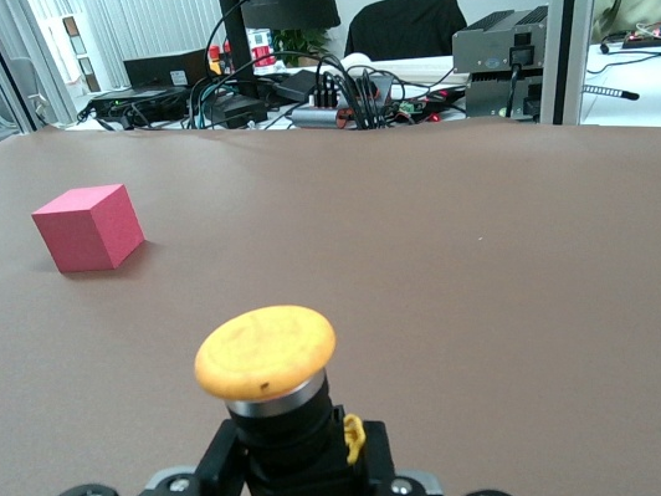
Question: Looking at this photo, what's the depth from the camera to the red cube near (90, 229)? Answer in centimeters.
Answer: 41.2

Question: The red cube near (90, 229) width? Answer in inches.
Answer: 3.1

